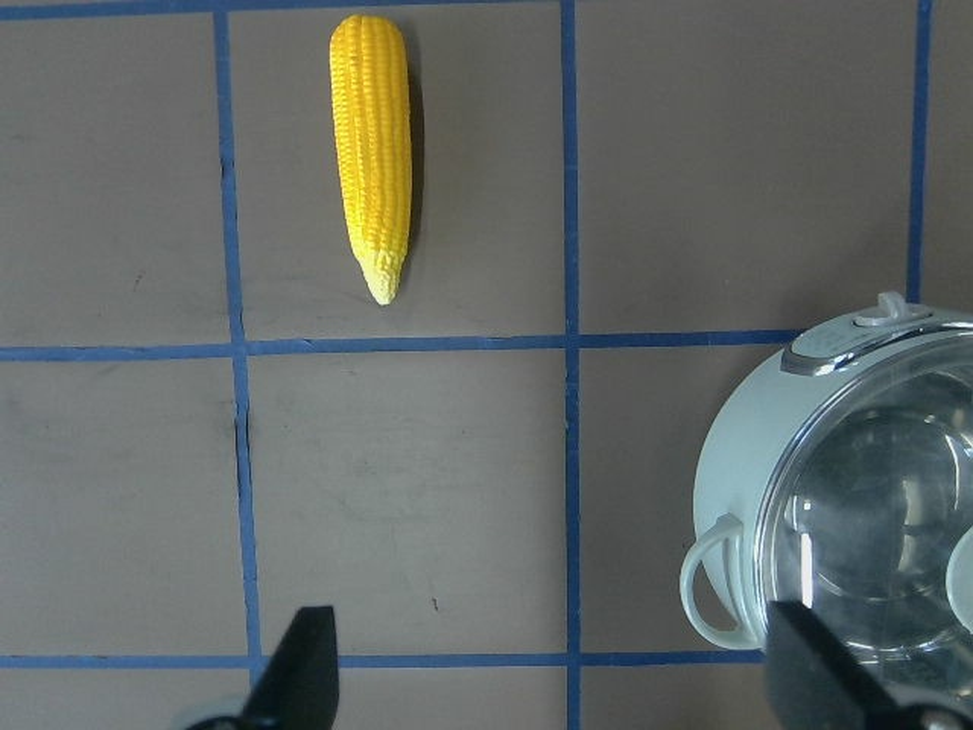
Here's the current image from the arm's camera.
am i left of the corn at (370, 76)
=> No.
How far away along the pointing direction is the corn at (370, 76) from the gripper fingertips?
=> Around 30.1 cm.
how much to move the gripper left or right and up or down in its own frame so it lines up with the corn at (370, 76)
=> 8.8 cm to the left, 20.8 cm up.
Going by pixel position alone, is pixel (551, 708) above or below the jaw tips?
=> Below.
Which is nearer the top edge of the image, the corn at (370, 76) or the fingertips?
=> The corn at (370, 76).
